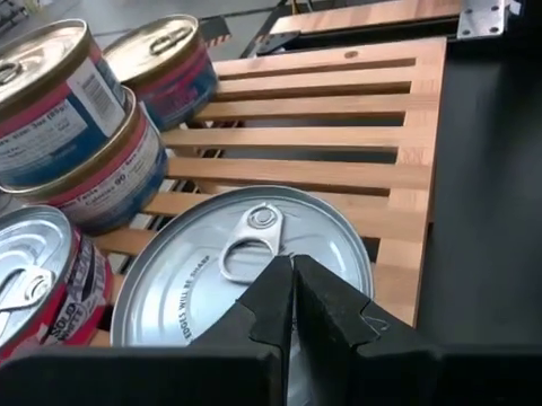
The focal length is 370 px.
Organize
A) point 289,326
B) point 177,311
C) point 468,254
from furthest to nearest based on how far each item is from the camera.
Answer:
point 468,254, point 177,311, point 289,326

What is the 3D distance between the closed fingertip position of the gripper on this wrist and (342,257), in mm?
22

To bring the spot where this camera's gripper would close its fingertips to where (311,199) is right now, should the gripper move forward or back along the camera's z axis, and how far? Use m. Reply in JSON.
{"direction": "forward", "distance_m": 0.028}

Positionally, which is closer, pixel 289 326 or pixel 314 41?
pixel 289 326

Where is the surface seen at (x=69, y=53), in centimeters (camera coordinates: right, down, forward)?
(-8.3, -6.2, 14.7)

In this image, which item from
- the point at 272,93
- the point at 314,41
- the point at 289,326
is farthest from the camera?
the point at 314,41

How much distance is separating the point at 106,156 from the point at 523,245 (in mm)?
315

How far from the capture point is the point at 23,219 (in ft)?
0.565

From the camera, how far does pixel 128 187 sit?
7.28 inches

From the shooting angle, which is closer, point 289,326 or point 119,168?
point 289,326

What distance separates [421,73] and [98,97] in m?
0.169

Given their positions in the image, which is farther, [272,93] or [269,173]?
[272,93]

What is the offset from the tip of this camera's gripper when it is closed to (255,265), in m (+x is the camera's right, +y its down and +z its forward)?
(-0.012, 0.002, 0.017)

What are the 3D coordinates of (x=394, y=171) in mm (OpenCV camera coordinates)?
(56, -14, 167)

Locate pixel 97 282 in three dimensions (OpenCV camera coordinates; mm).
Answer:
(-76, 35, 157)

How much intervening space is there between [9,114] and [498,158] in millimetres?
390

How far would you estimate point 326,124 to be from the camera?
0.214m

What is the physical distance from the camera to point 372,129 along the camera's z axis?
189 millimetres

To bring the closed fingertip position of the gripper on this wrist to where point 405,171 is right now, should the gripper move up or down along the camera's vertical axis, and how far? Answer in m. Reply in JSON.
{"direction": "up", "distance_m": 0.034}

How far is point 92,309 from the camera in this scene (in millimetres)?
151

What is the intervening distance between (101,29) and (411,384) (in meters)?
4.389

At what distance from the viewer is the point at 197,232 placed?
14.4 centimetres

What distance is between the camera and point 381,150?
0.181 metres

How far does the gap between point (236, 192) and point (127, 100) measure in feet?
0.284

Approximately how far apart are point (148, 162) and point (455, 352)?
7.17 inches

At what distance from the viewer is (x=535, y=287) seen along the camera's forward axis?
0.907 ft

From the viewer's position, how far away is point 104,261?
170mm
